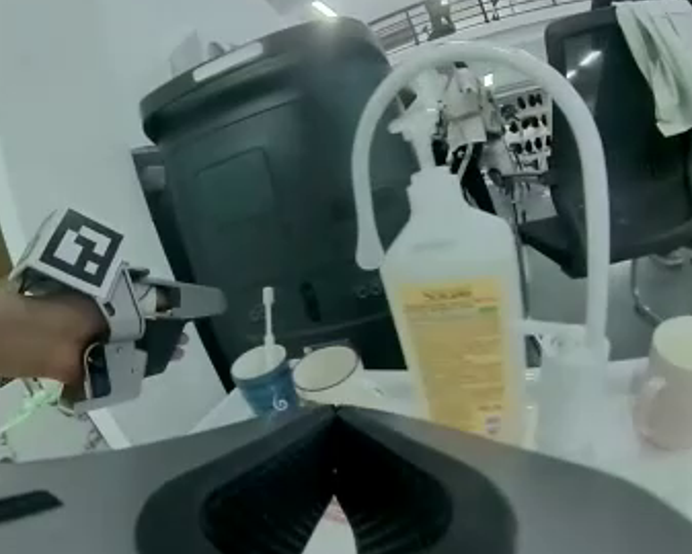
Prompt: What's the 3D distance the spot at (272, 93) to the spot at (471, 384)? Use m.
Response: roughly 0.535 meters

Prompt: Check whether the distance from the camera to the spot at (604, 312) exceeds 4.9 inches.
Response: yes

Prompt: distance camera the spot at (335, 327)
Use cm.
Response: roughly 61.4 centimeters

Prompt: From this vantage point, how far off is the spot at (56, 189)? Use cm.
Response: roughly 38.7 centimeters

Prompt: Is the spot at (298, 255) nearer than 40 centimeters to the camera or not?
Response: no

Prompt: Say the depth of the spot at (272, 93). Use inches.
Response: roughly 19.2 inches

